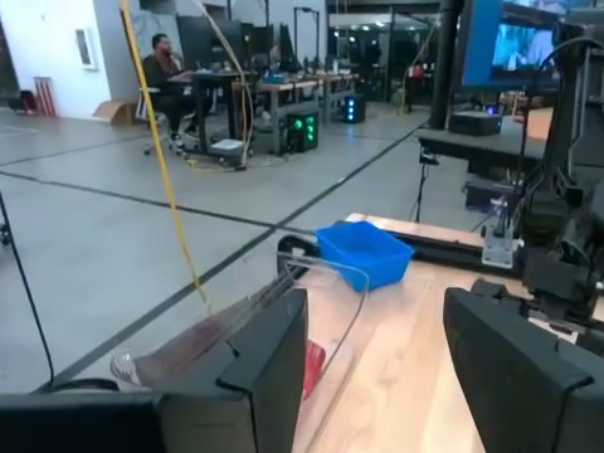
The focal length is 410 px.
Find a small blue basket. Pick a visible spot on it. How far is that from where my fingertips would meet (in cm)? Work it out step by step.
Where the fingertips would meet: pixel (374, 301), depth: about 11.0 cm
Small blue basket: pixel (356, 246), depth: about 75.1 cm
Forward = object depth - fingertip depth = 75.1 - 11.0 = 64.1 cm
Right of the fingertips: about 2.6 cm
Down from the fingertips: about 0.9 cm
Distance = sqrt(forward^2 + right^2 + down^2) = sqrt(64.1^2 + 2.6^2 + 0.9^2) = 64.2 cm
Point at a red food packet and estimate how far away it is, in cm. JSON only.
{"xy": [315, 370], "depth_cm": 45.7}
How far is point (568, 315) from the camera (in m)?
0.41
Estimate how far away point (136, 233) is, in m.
2.79
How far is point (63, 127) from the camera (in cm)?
576.3
